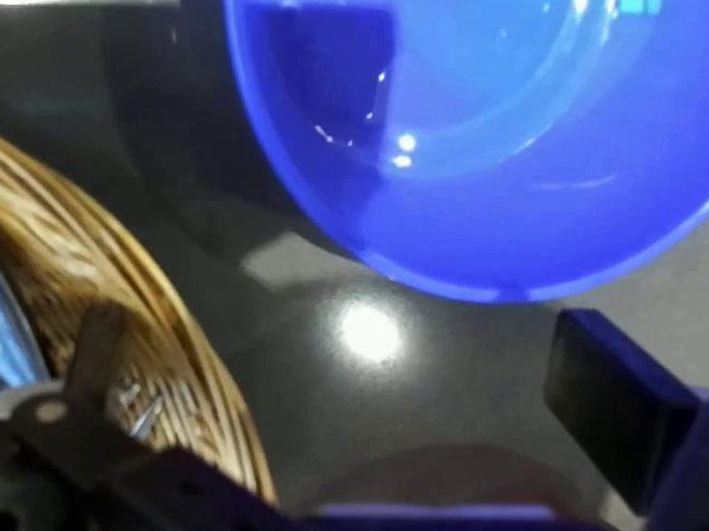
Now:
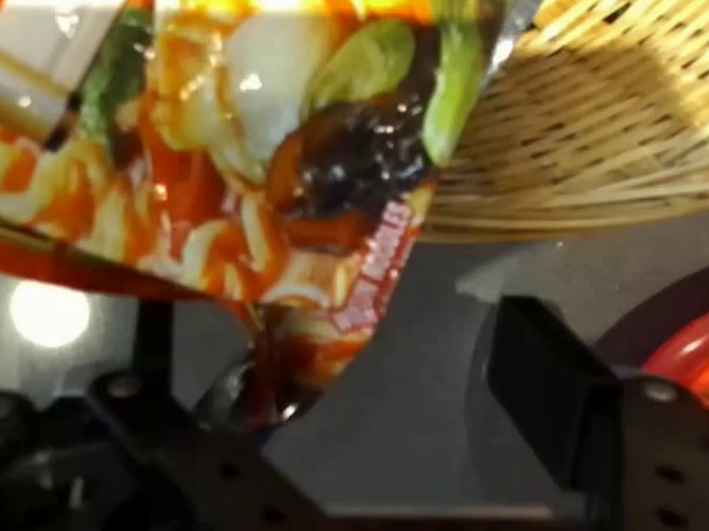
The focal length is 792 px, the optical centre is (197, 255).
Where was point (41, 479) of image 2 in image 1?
on the gripper
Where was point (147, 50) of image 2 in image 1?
out of view
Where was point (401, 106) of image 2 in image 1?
out of view
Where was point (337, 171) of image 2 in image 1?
out of view
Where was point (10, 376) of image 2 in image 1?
out of view
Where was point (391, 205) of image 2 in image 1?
out of view
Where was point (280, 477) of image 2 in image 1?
on the gripper
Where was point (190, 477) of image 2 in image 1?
on the gripper
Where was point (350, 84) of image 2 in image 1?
out of view
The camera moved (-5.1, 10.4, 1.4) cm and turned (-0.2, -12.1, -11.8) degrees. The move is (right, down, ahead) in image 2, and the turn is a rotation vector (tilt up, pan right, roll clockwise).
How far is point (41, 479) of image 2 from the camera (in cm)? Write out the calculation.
Match in image 1: it moves with the camera, so can't triangulate
Depth ≈ 11.1 cm
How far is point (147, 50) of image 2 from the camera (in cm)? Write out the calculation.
Match in image 1: out of view, so can't triangulate
Depth ≈ 12.4 cm
